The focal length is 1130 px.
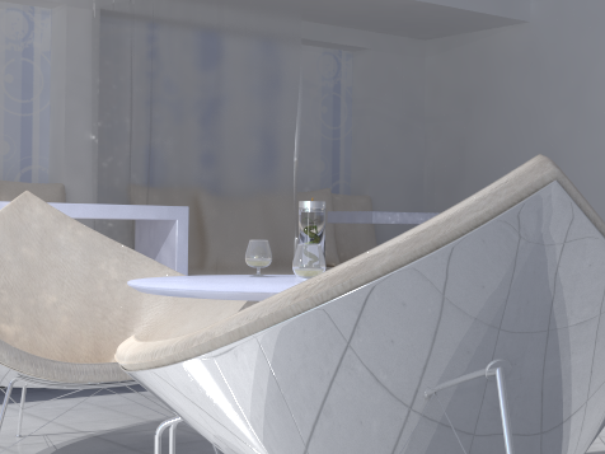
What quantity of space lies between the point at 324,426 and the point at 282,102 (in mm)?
3457

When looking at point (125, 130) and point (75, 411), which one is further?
point (125, 130)

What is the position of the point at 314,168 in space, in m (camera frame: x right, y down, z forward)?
(0.08, -0.40, 7.65)

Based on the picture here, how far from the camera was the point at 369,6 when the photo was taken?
22.4ft

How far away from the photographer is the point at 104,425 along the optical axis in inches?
148

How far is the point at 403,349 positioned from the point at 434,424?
146mm

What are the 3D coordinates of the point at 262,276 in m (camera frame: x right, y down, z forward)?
(-0.10, 0.12, 2.82)

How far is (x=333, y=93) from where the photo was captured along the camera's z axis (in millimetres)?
7744

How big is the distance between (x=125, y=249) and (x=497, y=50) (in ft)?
14.6

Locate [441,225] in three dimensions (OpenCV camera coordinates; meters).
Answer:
(0.18, 0.00, 1.44)

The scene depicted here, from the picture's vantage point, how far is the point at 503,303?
1497 millimetres

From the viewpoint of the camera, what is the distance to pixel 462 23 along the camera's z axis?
23.9 feet

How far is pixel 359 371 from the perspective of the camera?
153 cm

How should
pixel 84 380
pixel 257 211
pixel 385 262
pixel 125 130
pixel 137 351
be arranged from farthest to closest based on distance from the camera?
pixel 125 130 → pixel 257 211 → pixel 84 380 → pixel 137 351 → pixel 385 262

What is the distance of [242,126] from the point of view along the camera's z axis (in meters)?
5.17

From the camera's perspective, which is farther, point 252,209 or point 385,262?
point 252,209

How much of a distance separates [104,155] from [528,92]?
273 cm

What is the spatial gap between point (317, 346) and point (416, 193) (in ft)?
21.3

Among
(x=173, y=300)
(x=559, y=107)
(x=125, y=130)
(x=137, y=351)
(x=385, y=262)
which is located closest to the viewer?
(x=385, y=262)

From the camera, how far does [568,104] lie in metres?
6.90

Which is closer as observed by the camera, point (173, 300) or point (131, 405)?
point (173, 300)

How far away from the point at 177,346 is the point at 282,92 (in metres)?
3.43

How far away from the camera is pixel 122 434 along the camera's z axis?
3599 millimetres
